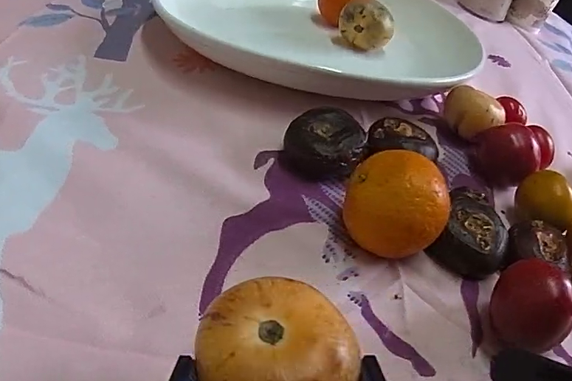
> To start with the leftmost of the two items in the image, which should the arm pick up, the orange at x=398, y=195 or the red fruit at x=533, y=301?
The orange
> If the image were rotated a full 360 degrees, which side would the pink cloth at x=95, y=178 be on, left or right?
Left
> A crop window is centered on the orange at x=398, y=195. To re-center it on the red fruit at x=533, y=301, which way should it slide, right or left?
Right
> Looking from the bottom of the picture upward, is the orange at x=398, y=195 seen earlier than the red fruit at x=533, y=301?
No
